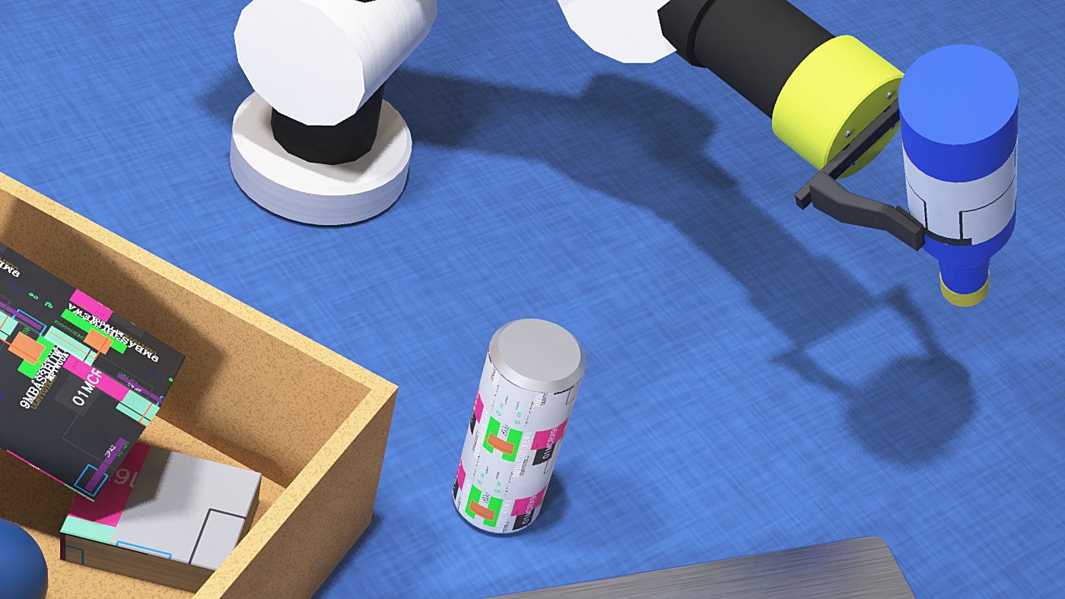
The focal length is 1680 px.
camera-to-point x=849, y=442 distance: 1083 millimetres
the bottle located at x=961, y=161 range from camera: 868 millimetres
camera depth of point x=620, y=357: 1097 millimetres
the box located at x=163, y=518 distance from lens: 906 millimetres
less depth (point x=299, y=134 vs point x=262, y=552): point x=262, y=552
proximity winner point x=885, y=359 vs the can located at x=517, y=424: the can located at x=517, y=424
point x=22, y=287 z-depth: 862 millimetres
